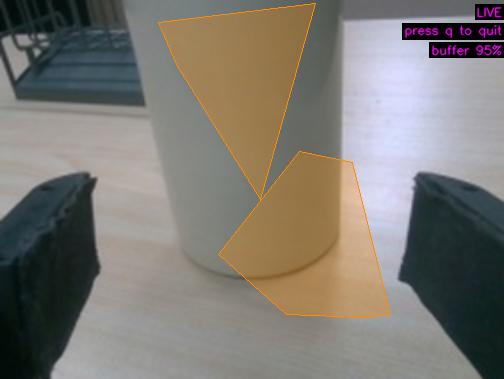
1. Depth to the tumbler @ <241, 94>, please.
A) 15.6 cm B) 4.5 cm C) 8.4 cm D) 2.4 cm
A
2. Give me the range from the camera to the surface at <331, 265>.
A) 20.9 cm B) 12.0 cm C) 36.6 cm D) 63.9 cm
A
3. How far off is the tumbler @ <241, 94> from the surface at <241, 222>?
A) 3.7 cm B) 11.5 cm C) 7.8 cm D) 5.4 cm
D
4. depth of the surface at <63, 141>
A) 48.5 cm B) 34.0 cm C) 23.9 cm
B
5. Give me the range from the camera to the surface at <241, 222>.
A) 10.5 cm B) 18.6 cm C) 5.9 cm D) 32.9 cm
B
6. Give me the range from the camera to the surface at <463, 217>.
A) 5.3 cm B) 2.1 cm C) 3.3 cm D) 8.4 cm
D
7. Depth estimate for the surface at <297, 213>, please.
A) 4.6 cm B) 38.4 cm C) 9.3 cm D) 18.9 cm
D
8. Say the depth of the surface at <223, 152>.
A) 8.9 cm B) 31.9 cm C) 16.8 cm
C
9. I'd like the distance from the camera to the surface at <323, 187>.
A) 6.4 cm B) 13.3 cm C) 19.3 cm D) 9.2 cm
C
